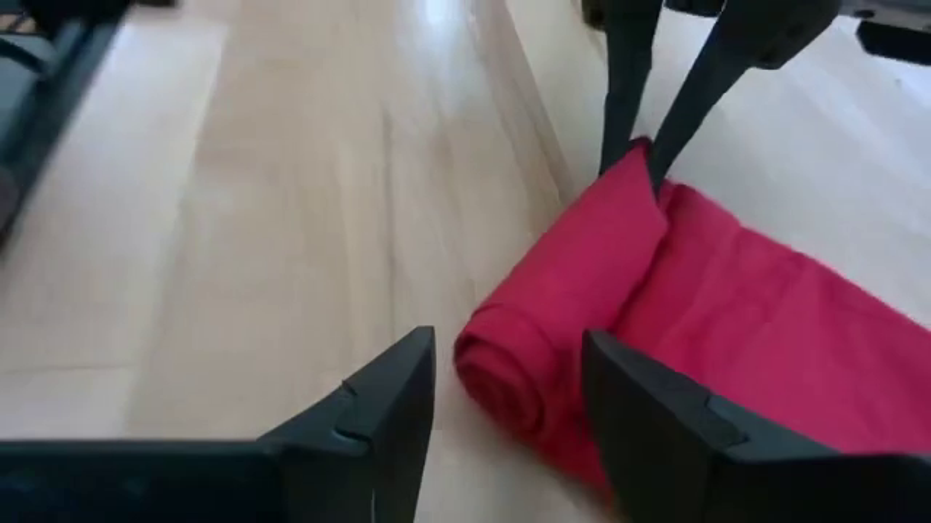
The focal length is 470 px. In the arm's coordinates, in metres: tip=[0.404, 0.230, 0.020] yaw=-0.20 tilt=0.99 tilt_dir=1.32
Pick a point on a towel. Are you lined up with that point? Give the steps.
Towel: pixel (648, 268)
Going straight down, the gripper lands at: (510, 351)
Error right in the image ≈ 0.049 m
Error up in the image ≈ 0.039 m
Image right, in the arm's axes = (cos(yaw), sin(yaw)) = (cos(-0.20), sin(-0.20)) = (0.980, -0.199)
Image up, in the arm's axes = (-sin(yaw), cos(yaw)) = (0.199, 0.980)
Move = error right × image right + error up × image up = 0.049 × (0.980, -0.199) + 0.039 × (0.199, 0.980) = (0.056, 0.028) m
New position = tip + move = (0.404, 0.230) + (0.056, 0.028) = (0.460, 0.258) m
Distance to move = √(0.056² + 0.028²) = 0.063 m
Lined up (within 0.02 m)? 0.063 ≥ 0.02, so no
